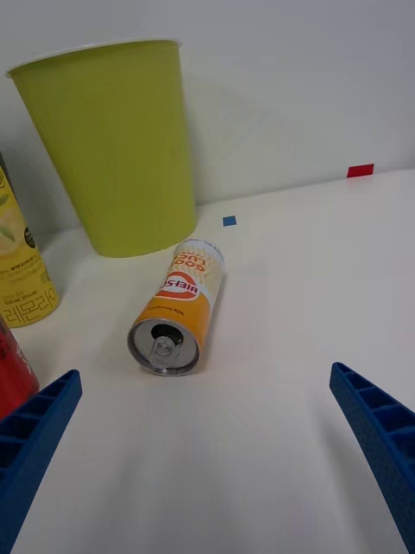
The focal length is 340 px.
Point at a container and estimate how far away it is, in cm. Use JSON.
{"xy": [178, 307], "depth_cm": 23.1}
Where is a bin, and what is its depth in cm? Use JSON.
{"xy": [117, 147], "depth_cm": 37.5}
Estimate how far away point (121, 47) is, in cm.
32.6
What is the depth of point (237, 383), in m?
0.23
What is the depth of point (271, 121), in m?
0.54
